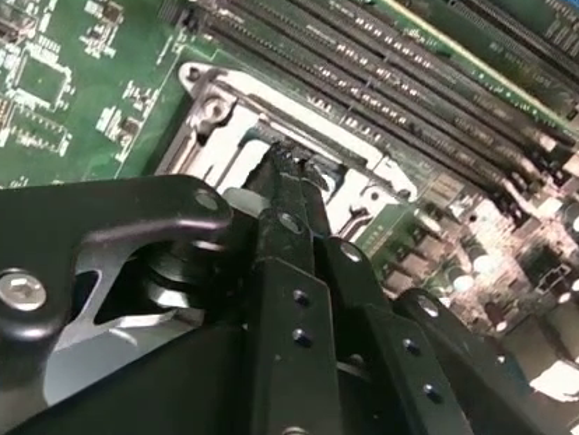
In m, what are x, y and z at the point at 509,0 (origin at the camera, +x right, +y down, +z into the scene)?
(0.072, -0.071, 0.186)

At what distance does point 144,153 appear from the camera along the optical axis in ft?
0.68

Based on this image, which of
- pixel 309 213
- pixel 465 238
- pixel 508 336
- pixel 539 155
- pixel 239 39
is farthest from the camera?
pixel 508 336

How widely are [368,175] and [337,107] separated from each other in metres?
0.03

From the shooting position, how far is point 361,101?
0.656ft

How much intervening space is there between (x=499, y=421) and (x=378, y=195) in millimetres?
127

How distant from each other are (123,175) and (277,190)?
9.8 cm

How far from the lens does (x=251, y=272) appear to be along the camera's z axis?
0.10 m

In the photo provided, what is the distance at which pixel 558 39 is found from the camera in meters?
0.19

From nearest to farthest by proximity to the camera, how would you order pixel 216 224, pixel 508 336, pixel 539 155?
pixel 216 224 → pixel 539 155 → pixel 508 336

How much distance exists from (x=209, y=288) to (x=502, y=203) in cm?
14.4

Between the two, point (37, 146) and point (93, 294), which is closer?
point (93, 294)

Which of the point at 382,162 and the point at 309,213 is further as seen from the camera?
the point at 382,162

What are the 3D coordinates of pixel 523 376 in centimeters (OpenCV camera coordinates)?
(10.3, 7.0, 25.1)

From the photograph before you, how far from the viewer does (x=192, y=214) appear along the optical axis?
103 mm

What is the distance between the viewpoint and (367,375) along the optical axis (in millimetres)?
91

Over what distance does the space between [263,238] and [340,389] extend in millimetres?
34

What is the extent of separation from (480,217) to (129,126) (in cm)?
14.3

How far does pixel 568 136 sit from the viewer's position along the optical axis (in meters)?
0.20

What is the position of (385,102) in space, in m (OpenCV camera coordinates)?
(0.034, -0.041, 0.200)

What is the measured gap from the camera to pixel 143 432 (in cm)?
6.4

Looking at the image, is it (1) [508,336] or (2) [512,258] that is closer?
(2) [512,258]

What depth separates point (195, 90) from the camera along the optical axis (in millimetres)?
194
